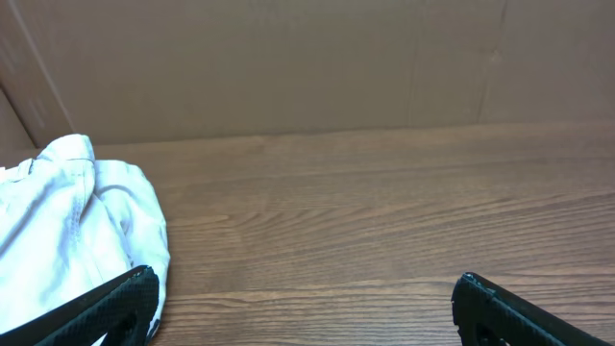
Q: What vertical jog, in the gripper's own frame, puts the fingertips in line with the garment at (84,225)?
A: down: 0.098 meters
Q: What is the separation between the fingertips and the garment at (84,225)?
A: 0.284 meters
